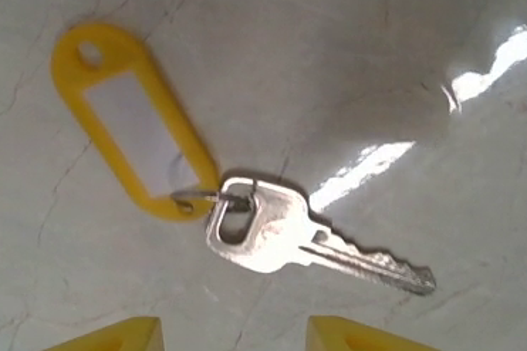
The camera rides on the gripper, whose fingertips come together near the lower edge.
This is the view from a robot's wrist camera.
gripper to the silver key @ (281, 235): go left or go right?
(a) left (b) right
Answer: (b) right
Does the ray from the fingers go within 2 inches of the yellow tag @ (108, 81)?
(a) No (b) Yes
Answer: (b) Yes
